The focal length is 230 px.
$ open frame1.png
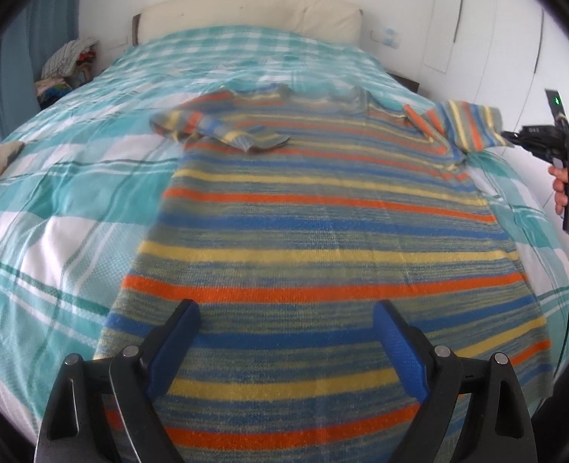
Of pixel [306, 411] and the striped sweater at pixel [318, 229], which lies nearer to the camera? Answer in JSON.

{"result": "pixel [306, 411]"}

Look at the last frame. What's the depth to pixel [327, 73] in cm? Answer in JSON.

{"result_cm": 61.8}

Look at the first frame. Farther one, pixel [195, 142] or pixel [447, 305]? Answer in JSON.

{"result": "pixel [195, 142]"}

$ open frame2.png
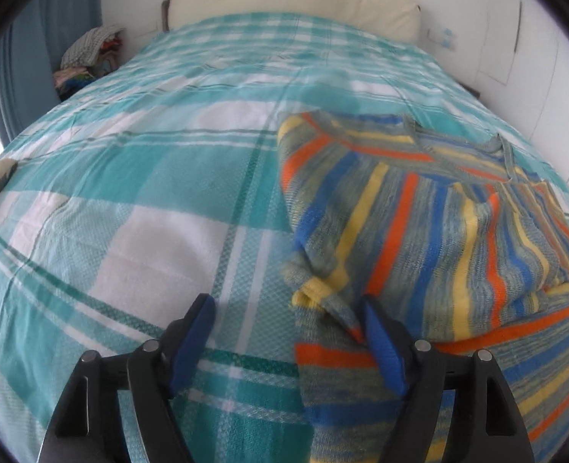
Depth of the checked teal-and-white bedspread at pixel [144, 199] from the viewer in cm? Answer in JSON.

{"result_cm": 14.5}

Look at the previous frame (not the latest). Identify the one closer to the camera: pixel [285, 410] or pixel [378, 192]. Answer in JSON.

{"result": "pixel [285, 410]"}

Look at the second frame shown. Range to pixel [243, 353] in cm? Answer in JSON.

{"result_cm": 9.0}

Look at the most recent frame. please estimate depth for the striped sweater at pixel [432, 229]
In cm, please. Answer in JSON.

{"result_cm": 12.8}

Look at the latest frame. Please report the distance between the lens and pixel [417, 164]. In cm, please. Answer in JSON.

{"result_cm": 17.4}

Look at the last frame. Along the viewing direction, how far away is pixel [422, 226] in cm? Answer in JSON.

{"result_cm": 12.9}

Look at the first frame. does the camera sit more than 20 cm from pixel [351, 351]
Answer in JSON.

{"result": false}

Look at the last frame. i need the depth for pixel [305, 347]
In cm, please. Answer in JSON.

{"result_cm": 8.9}

